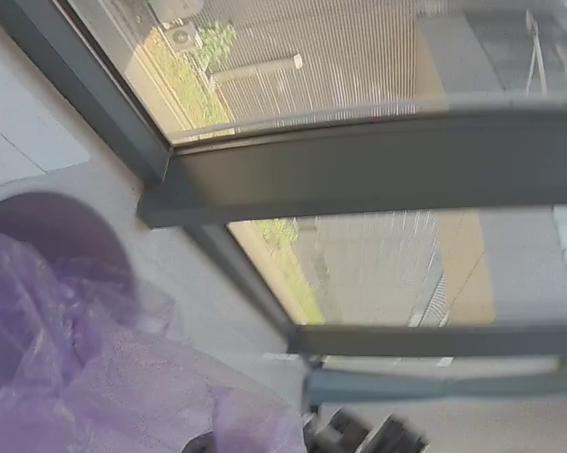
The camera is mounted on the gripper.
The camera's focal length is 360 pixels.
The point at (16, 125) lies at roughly 405 mm from the camera.
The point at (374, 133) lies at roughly 644 mm from the camera.
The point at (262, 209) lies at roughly 633 mm from the camera.
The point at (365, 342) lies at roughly 1683 mm from the camera.
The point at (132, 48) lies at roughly 531 mm from the camera.
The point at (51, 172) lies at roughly 469 mm from the camera.
